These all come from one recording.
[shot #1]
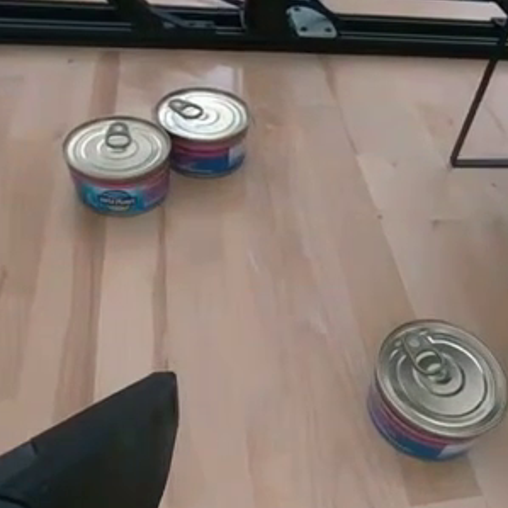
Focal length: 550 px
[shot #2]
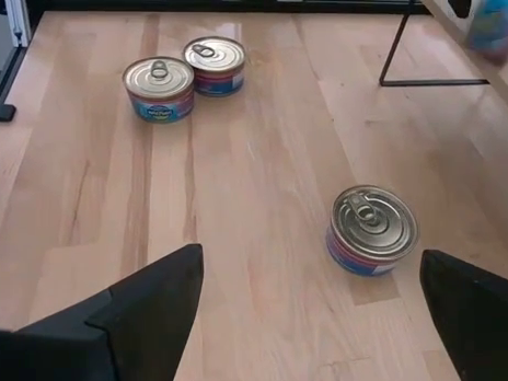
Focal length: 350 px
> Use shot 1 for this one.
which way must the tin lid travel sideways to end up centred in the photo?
Right
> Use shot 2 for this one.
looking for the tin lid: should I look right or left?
Left
